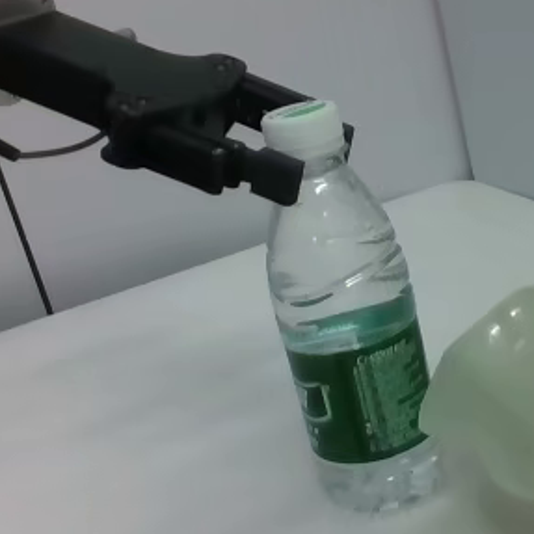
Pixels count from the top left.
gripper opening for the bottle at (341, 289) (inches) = 2.3
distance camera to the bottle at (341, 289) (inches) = 17.9
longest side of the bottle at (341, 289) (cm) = 18.4
